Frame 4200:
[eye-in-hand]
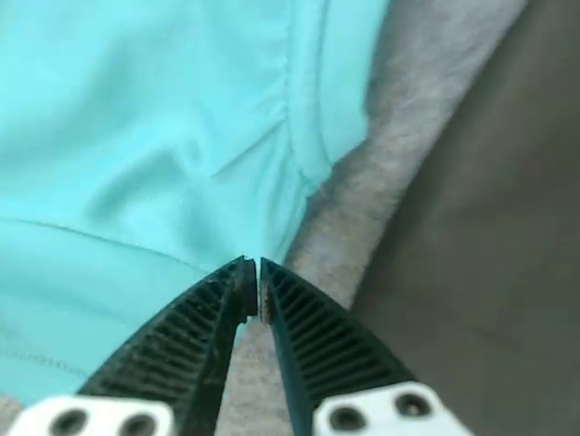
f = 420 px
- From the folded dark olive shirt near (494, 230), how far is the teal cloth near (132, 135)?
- roughly 0.121 metres
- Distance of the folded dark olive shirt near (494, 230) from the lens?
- roughly 0.138 metres
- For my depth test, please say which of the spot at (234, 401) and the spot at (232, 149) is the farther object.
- the spot at (234, 401)
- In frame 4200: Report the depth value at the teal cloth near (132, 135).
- roughly 0.137 metres
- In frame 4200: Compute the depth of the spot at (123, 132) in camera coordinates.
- roughly 0.137 metres
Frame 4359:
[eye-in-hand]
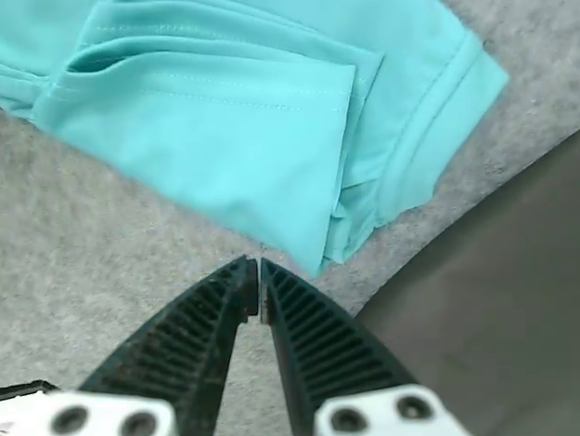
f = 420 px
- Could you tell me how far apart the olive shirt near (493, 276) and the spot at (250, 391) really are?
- roughly 0.151 metres
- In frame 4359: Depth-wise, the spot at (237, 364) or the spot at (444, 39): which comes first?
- the spot at (444, 39)
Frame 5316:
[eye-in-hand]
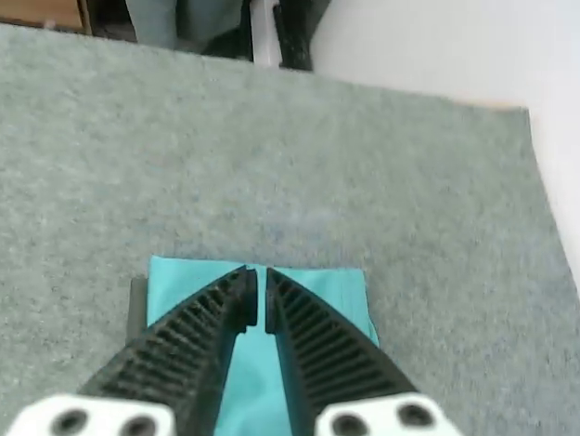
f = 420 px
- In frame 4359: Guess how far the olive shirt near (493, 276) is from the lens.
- roughly 0.197 metres
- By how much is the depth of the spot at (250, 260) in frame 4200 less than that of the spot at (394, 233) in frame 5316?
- 0.242 metres
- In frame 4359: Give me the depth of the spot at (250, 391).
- roughly 0.253 metres
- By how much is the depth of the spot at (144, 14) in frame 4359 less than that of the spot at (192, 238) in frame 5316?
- 0.171 metres
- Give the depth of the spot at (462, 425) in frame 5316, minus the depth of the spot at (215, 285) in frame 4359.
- 0.216 metres
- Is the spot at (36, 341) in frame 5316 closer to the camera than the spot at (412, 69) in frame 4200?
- no
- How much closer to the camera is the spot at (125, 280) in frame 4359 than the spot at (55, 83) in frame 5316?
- 0.117 metres
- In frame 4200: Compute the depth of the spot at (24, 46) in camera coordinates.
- roughly 0.126 metres
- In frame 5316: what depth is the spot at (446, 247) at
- roughly 0.381 metres
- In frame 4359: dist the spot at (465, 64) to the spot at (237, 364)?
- roughly 0.192 metres
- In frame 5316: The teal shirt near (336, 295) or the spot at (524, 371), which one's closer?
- the teal shirt near (336, 295)
